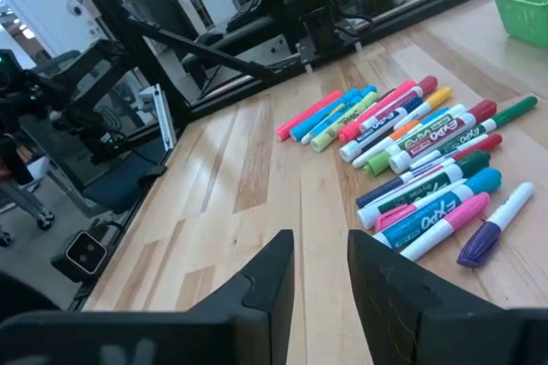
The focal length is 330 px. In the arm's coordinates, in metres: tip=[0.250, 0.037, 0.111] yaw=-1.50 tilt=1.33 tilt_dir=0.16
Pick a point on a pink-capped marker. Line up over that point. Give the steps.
Pink-capped marker: pixel (474, 206)
Spot straight below the gripper: below the image
Error right in the image: about 0.090 m
Error up in the image: about 0.113 m
Image right, in the arm's axes = (cos(yaw), sin(yaw)) = (cos(-1.50), sin(-1.50)) = (0.071, -0.997)
Image up, in the arm's axes = (-sin(yaw), cos(yaw)) = (0.997, 0.071)
Move = error right * image right + error up * image up = 0.090 * (0.071, -0.997) + 0.113 * (0.997, 0.071) = (0.119, -0.082) m
Target = tip + move = (0.250, 0.037) + (0.119, -0.082) = (0.369, -0.045) m
Distance to move = sqrt(0.119^2 + (-0.082)^2) = 0.145 m
Already lined up (within 0.02 m)? 0.145 >= 0.02, so no
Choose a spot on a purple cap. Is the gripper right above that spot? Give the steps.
Purple cap: pixel (481, 244)
Spot straight below the gripper: below the image
Error right in the image: about 0.080 m
Error up in the image: about 0.078 m
Image right, in the arm's axes = (cos(yaw), sin(yaw)) = (cos(-1.50), sin(-1.50)) = (0.071, -0.997)
Image up, in the arm's axes = (-sin(yaw), cos(yaw)) = (0.997, 0.071)
Move = error right * image right + error up * image up = 0.080 * (0.071, -0.997) + 0.078 * (0.997, 0.071) = (0.083, -0.074) m
Target = tip + move = (0.250, 0.037) + (0.083, -0.074) = (0.333, -0.037) m
Distance to move = sqrt(0.083^2 + (-0.074)^2) = 0.111 m
Lined up (within 0.02 m)? 0.111 >= 0.02, so no
